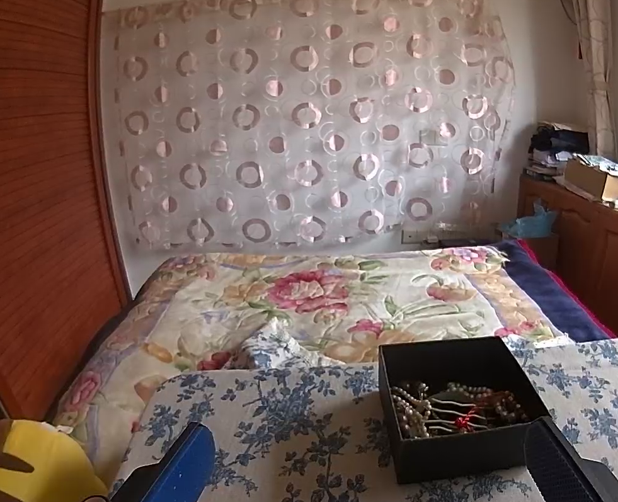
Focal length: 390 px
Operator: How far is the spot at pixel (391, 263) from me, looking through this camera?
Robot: 4.7 ft
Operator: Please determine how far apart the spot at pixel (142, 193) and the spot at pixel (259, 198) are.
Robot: 2.3 ft
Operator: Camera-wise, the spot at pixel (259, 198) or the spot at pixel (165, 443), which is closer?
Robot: the spot at pixel (165, 443)
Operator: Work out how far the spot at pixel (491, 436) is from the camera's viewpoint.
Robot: 0.8 ft
